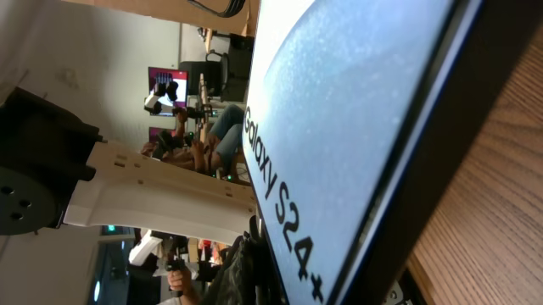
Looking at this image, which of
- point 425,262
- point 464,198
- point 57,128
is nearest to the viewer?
point 57,128

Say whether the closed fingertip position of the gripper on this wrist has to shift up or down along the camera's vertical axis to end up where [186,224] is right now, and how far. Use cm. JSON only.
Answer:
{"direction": "down", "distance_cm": 3.4}

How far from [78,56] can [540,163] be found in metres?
4.324

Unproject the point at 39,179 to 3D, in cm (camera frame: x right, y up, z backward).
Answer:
(-15.5, -1.9, -18.4)

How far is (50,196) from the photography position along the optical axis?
0.618 ft

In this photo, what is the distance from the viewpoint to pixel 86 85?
11.710 feet

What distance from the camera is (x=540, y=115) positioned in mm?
217

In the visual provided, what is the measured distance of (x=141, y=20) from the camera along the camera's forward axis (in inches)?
136.31

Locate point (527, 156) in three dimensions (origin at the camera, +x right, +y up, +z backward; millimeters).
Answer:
(212, -4, -224)

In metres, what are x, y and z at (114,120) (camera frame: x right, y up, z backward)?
(-2.130, 0.419, -3.761)

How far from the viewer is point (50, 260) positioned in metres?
3.205

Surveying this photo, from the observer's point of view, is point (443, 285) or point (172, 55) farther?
point (172, 55)

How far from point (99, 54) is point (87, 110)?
764mm

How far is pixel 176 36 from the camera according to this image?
142.16 inches

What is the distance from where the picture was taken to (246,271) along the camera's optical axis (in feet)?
0.225

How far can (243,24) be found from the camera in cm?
71.4

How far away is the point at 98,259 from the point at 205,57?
3003 millimetres

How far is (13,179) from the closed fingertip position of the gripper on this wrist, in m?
0.184

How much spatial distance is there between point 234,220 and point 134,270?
936mm

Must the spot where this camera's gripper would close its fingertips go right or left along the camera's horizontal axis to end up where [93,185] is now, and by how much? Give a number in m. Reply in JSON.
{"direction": "left", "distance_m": 0.135}

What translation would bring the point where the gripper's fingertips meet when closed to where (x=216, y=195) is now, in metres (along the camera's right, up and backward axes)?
(-0.051, -0.009, -0.176)

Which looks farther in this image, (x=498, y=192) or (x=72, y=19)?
(x=72, y=19)

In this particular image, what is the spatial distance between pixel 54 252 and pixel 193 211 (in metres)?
4.079

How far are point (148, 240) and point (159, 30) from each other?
10.863 ft

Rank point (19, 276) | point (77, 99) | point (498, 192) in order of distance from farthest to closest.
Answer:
point (77, 99) → point (19, 276) → point (498, 192)

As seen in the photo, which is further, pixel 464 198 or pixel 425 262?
pixel 425 262

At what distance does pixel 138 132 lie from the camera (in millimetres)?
3854
